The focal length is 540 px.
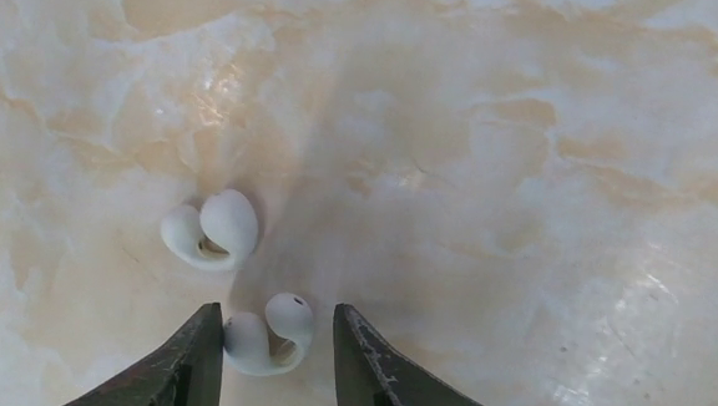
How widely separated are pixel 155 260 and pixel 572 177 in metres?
0.12

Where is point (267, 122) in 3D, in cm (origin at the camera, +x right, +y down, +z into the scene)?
(-2.6, -2.2, 15.0)

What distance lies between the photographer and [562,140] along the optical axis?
139 millimetres

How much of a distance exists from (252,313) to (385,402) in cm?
8.2

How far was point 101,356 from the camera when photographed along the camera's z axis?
6.56 inches

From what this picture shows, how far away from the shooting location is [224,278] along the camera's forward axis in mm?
157

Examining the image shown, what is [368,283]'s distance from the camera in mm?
150

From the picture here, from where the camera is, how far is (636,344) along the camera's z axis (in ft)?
0.46

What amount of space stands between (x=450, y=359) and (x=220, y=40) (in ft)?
0.36

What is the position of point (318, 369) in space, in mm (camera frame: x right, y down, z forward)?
(-12, 49, 155)

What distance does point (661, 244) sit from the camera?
13.8 cm

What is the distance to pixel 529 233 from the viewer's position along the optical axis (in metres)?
0.14

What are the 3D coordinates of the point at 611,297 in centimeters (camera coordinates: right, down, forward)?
(6.2, 2.4, 14.1)

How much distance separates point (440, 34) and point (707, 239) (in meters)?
0.08

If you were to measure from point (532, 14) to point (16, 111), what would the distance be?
0.15 metres

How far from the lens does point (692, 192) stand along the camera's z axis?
0.14 m

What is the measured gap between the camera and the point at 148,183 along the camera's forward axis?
158 millimetres

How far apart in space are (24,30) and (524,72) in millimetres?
147
